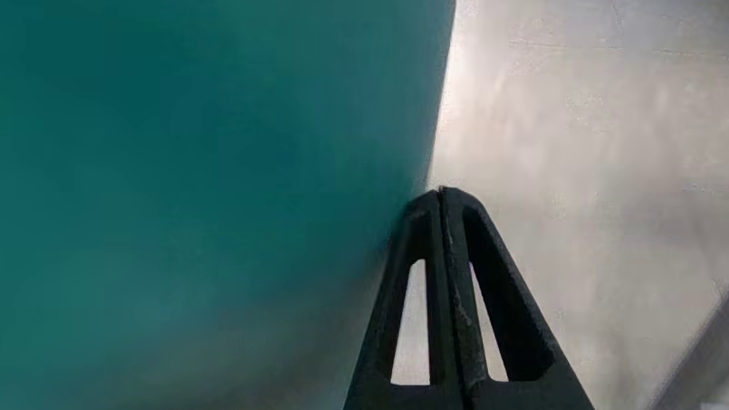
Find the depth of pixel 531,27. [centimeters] 169.0
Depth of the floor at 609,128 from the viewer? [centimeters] 133.6
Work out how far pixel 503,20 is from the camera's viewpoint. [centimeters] 171.7
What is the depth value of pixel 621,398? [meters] 0.848
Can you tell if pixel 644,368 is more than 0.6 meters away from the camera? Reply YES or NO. YES
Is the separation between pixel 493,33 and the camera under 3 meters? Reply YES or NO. YES
